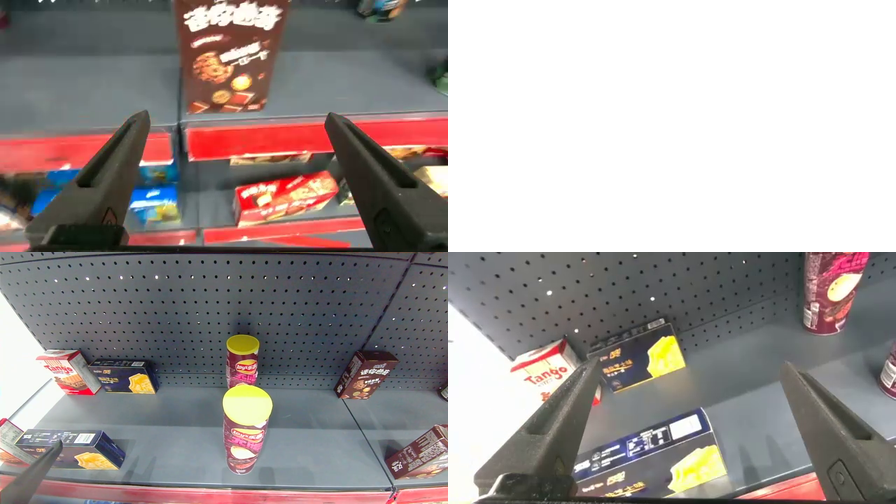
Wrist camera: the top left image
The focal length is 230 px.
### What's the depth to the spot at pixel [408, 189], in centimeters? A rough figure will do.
Approx. 8 centimeters

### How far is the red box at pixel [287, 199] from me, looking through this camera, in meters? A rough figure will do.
Approx. 0.51 meters

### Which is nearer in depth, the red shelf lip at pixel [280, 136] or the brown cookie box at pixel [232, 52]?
The brown cookie box

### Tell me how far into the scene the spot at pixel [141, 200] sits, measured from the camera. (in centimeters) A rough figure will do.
Approx. 48 centimeters

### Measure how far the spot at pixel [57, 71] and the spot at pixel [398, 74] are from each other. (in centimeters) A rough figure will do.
Approx. 49 centimeters

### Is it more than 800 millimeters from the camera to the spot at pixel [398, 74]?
No

